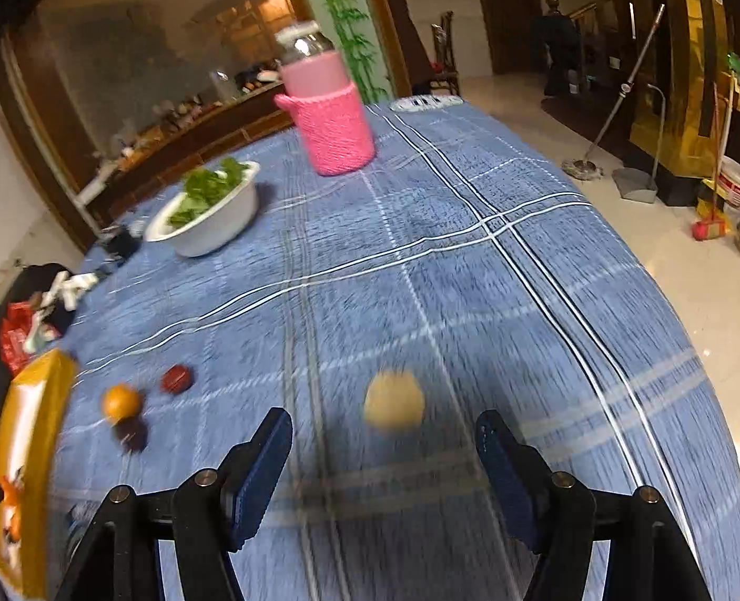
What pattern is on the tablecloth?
It has a plaid pattern of pale crossing lines.
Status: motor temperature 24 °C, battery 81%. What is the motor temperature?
24 °C
The blurred pale yellow fruit at column 394, row 399 is less than 7 cm from camera, true? Answer in JSON.
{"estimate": false}
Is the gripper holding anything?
No, it's empty.
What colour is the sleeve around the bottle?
The sleeve is bright pink.
